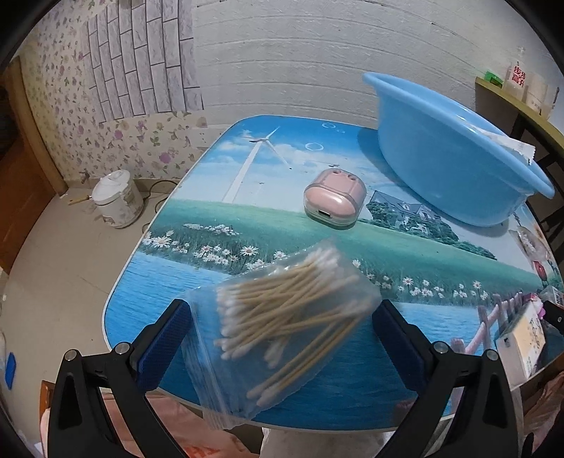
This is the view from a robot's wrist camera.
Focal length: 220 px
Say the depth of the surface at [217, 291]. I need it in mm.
122 millimetres
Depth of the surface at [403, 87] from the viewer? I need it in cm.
21.6 centimetres
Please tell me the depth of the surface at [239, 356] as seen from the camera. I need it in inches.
3.9 inches
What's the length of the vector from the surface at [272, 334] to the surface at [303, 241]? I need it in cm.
6.7 centimetres
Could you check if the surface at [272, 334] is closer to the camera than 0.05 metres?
no
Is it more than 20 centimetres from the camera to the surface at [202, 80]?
yes
